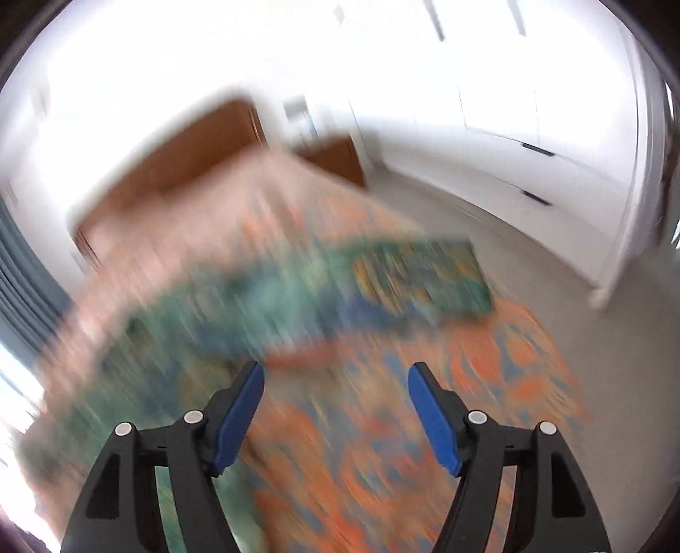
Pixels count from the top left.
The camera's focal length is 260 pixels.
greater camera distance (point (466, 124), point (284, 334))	Point (466, 124).
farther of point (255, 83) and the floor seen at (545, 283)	Point (255, 83).
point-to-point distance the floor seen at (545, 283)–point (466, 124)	31.6 inches.
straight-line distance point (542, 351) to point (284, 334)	11.6 inches.
